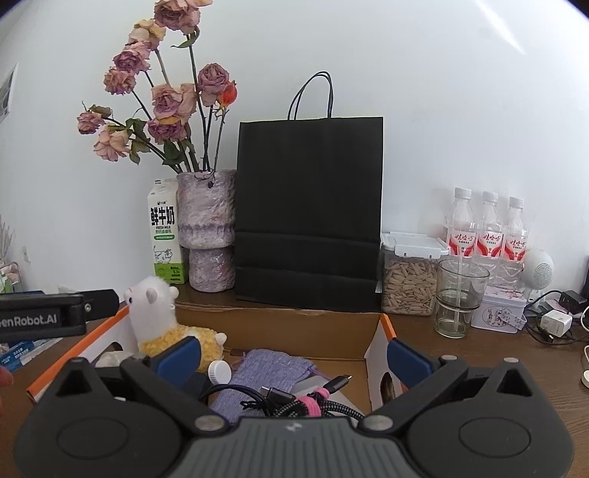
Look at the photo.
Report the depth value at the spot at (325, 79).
49.5 cm

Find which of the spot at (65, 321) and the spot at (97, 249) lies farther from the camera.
The spot at (97, 249)

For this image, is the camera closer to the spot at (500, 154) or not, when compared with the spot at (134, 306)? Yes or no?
No

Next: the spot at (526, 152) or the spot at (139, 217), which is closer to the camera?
The spot at (526, 152)

